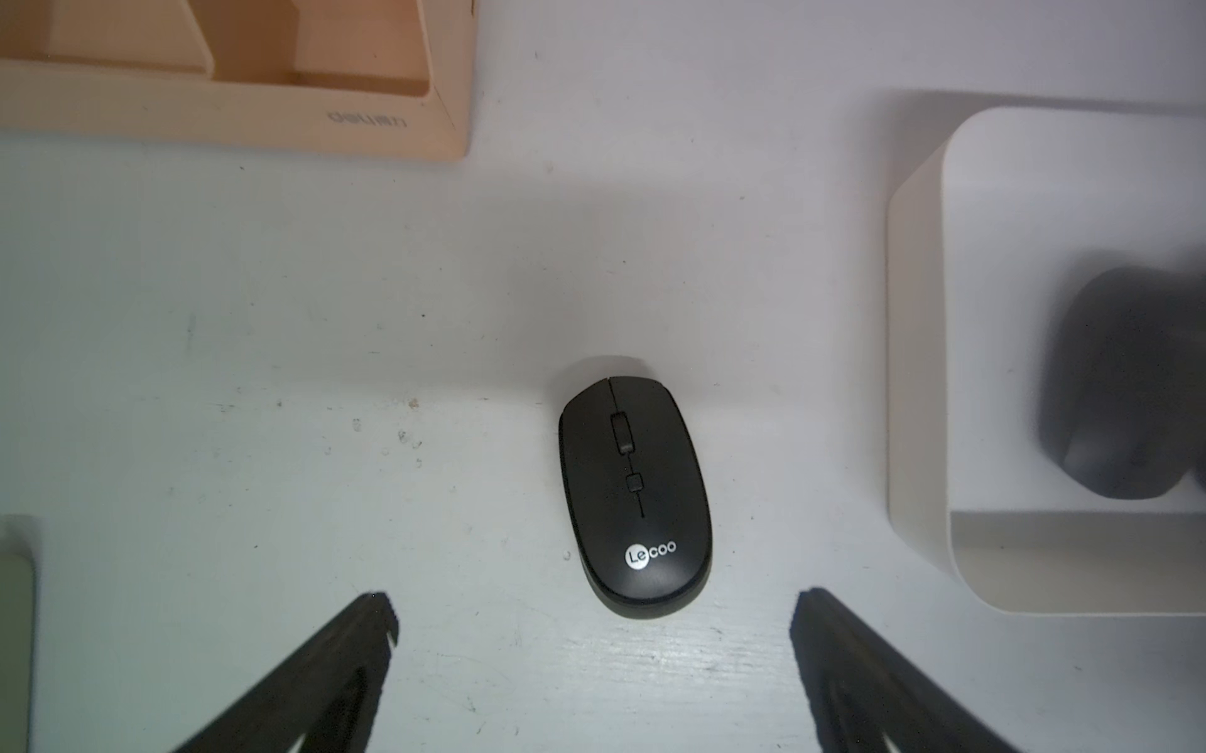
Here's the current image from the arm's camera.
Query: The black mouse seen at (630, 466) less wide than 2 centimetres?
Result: no
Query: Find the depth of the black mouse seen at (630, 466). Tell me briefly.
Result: Somewhere near 17.5 centimetres.
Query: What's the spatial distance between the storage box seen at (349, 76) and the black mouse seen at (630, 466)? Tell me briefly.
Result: Close to 21.4 centimetres.
